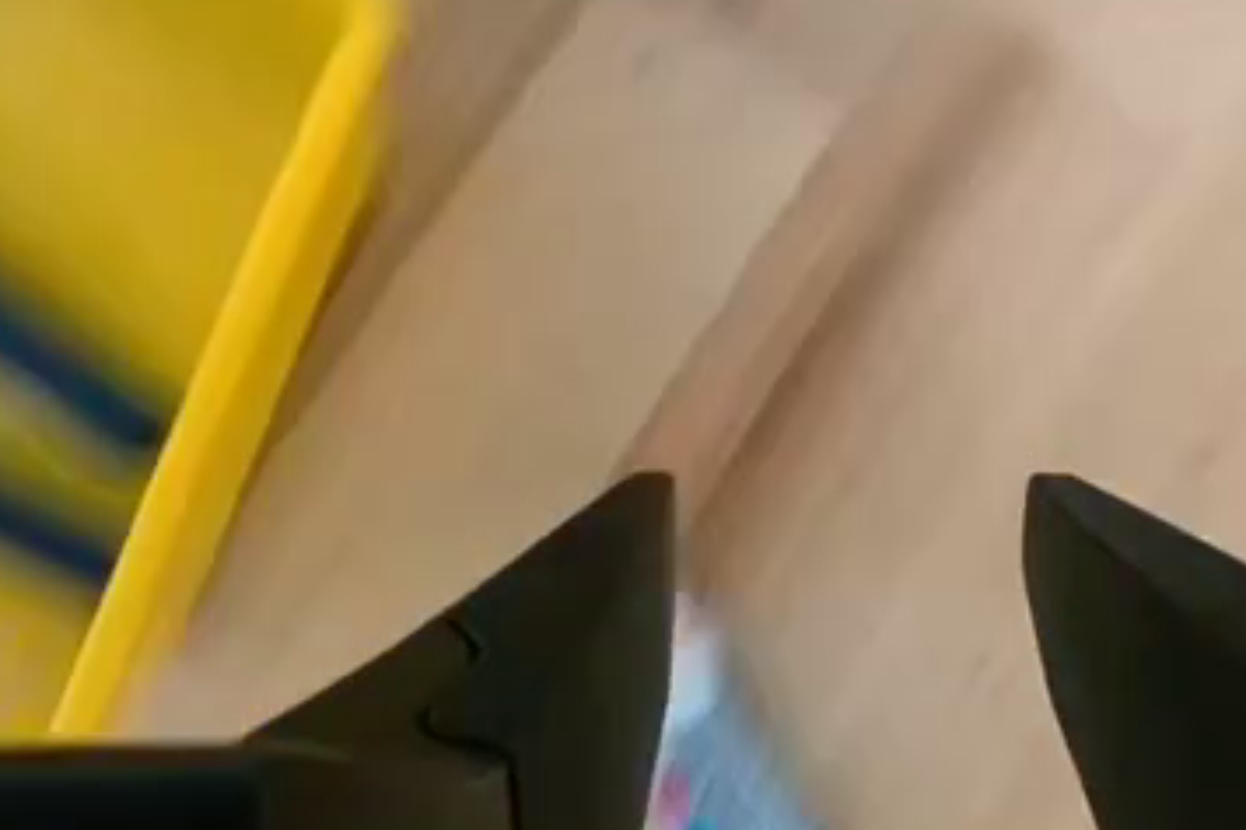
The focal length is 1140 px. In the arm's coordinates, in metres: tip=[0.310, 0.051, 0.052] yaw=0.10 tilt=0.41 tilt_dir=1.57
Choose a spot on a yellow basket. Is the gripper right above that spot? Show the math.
Yellow basket: at (47, 222)
Going straight down, the gripper lands at: (806, 486)
Error right in the image ≈ -0.112 m
Error up in the image ≈ 0.039 m
Image right, in the arm's axes = (cos(yaw), sin(yaw)) = (cos(0.10), sin(0.10)) = (0.995, 0.100)
Image up, in the arm's axes = (-sin(yaw), cos(yaw)) = (-0.100, 0.995)
Move = error right × image right + error up × image up = -0.112 × (0.995, 0.100) + 0.039 × (-0.100, 0.995) = (-0.115, 0.028) m
New position = tip + move = (0.310, 0.051) + (-0.115, 0.028) = (0.195, 0.079) m
Distance to move = √((-0.115)² + 0.028²) = 0.118 m
Lined up (within 0.02 m)? 0.118 ≥ 0.02, so no
